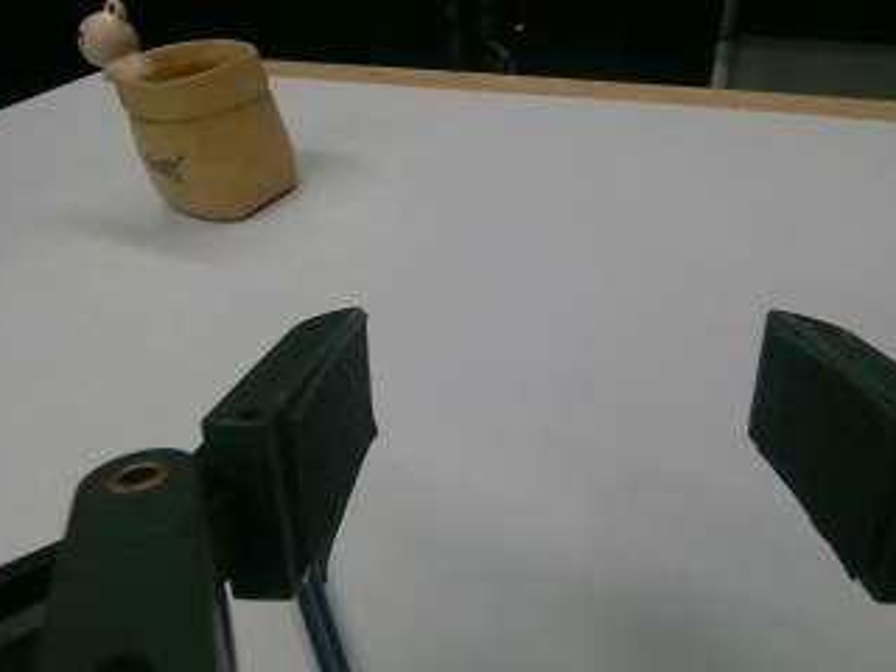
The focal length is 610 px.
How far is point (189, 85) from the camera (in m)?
0.29
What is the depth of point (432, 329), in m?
0.25
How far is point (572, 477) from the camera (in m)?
0.18
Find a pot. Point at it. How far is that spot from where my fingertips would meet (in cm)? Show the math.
Where the fingertips would meet: at (562, 371), depth ≈ 11.2 cm
Pot: at (205, 133), depth ≈ 30.4 cm
Ahead = object depth - fingertip depth = 30.4 - 11.2 = 19.2 cm
Right of the fingertips ≈ -16.4 cm
Down from the fingertips ≈ -10.8 cm
Straight-line distance = sqrt(ahead^2 + right^2 + down^2) = sqrt(19.2^2 + (-16.4)^2 + (-10.8)^2) = 27.5 cm
